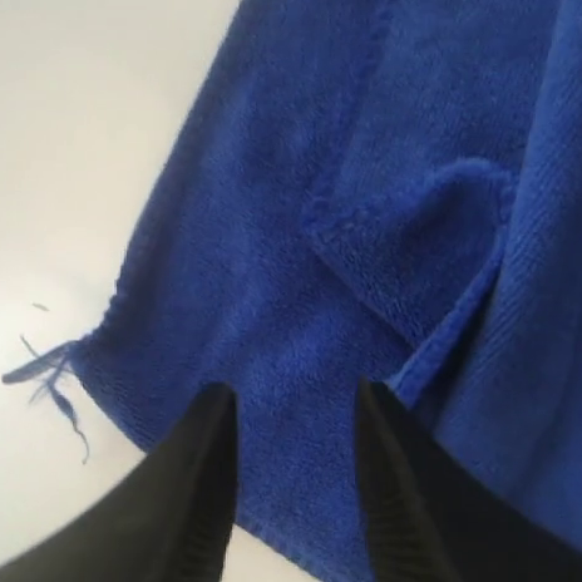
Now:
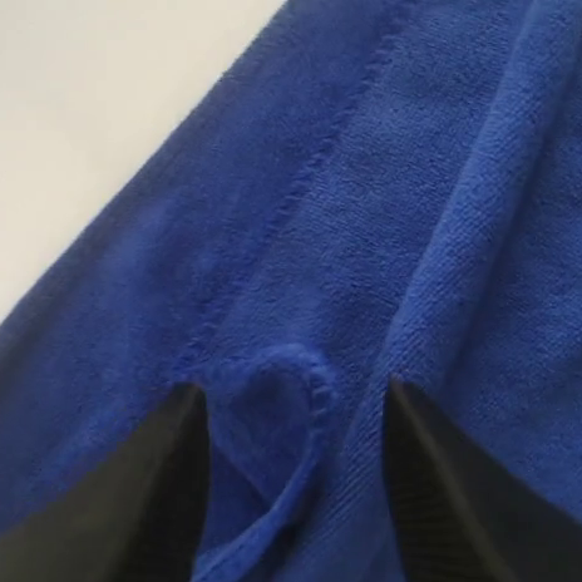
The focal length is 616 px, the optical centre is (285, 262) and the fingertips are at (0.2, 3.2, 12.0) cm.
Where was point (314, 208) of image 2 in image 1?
[400, 48]
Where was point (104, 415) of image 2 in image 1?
[243, 306]
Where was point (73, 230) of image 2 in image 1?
[166, 145]
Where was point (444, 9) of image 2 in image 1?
out of view
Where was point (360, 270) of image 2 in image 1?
[467, 101]
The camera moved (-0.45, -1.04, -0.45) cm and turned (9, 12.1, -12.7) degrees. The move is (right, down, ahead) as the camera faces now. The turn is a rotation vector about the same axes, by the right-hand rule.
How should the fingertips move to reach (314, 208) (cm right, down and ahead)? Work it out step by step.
Match in image 1: (400, 48)
Lens distortion: small
Corrected for the turn = (400, 48) rotated by (-9, -12.1, 12.7) degrees = (299, 169)
Disparity in y = 169 - 208 = -39 px
Pixels from centre = 169 - 262 = -93 px
Depth = (focal length · move down - pixels from centre · move ahead) / disparity = (616 · (-1.04) - (-93) · (-0.45)) / (-39) = (-640.64 - 41.85) / (-39) = -682.49 / (-39) = 17.5 cm
Right of the camera = (x - centre x) · depth / focal length = (314 - 285) · 17.5 / 616 = 0.8 cm
Down from the camera = (y - centre y) · depth / focal length = (208 - 262) · 17.5 / 616 = -1.5 cm
Offset = (right, down, depth) - fingertips = (0.8, -1.5, 17.5) - (0.2, 3.2, 12.0) = (0.6, -4.7, 5.5) cm
Is that point where the fingertips would close? no
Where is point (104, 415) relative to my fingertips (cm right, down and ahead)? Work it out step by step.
Match in image 1: (243, 306)
Lens distortion: small
Corrected for the turn = (243, 306) rotated by (-9, -12.1, 12.7) degrees = (86, 382)
Disparity in y = 382 - 415 = -33 px
Pixels from centre = 382 - 262 = 120 px
Depth = (focal length · move down - pixels from centre · move ahead) / disparity = (616 · (-1.04) - 120 · (-0.45)) / (-33) = (-640.64 - (-54)) / (-33) = -586.64 / (-33) = 17.8 cm
Right of the camera = (x - centre x) · depth / focal length = (104 - 285) · 17.8 / 616 = -5.2 cm
Down from the camera = (y - centre y) · depth / focal length = (415 - 262) · 17.8 / 616 = 4.4 cm
Offset = (right, down, depth) - fingertips = (-5.2, 4.4, 17.8) - (0.2, 3.2, 12.0) = (-5.4, 1.2, 5.8) cm
Is that point where the fingertips would close? no
